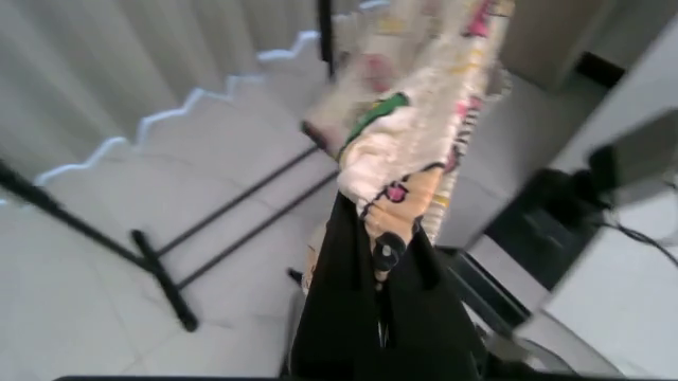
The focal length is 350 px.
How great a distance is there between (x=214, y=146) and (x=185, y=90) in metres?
0.294

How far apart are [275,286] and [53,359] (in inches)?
25.33

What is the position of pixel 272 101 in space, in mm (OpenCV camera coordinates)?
(-279, -400, 1472)

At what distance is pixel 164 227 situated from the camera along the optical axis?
116.7 centimetres

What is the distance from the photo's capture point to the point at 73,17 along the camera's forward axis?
1012 millimetres

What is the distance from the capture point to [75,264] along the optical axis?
109.9cm

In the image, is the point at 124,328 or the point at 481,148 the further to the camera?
the point at 481,148

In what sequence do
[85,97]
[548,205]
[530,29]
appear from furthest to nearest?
[530,29] > [85,97] > [548,205]

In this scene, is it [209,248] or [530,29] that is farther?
[530,29]

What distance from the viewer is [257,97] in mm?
1484

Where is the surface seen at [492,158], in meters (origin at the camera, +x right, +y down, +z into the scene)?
(0.577, -0.133, 1.277)

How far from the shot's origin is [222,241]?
3.712 feet

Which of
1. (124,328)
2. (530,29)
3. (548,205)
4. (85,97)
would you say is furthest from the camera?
(530,29)

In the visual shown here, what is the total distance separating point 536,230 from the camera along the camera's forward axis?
0.608 meters

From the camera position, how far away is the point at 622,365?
34.55 inches

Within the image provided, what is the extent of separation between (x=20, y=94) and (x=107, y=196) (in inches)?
15.59

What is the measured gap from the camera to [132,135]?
1335mm

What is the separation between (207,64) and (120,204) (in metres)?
0.629

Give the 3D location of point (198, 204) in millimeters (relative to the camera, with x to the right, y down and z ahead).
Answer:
(-492, 39, 1208)

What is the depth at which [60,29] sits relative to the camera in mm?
1001

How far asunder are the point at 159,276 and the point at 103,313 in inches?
7.98

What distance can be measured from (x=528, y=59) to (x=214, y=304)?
1541mm

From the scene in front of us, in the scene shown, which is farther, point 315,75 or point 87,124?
point 315,75
